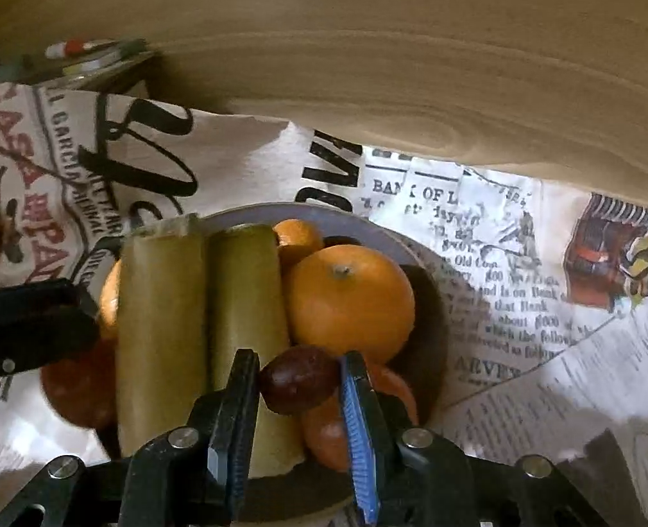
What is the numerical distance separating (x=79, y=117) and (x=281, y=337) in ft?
0.63

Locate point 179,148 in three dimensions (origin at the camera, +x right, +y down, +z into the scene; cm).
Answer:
(-9.5, -7.7, 24.2)

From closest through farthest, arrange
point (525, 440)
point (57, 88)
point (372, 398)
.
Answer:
1. point (372, 398)
2. point (525, 440)
3. point (57, 88)

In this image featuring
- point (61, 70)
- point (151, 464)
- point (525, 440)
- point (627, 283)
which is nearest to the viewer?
point (151, 464)

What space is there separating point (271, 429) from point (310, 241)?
0.340 ft

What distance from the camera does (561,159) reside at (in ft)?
0.75

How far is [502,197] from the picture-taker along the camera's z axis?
253 mm

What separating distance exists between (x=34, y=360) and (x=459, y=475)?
128mm

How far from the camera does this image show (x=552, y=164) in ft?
0.77

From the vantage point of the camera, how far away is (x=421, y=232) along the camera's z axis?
0.878 ft

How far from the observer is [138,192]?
255 mm

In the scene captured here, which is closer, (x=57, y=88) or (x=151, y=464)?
(x=151, y=464)

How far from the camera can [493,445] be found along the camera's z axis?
16.0 cm

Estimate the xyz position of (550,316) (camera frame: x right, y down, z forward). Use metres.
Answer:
(0.137, 0.031, 0.210)

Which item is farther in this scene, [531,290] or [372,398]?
[531,290]

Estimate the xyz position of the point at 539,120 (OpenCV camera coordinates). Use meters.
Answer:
(0.141, -0.091, 0.217)

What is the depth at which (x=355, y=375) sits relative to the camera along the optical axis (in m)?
0.10

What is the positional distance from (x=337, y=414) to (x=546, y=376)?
0.13 m

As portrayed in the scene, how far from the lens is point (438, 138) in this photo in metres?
0.26

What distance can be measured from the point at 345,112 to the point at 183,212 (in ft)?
0.45

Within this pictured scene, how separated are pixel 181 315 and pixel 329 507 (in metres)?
0.09

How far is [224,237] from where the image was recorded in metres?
0.17

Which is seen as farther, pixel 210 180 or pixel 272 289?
pixel 210 180
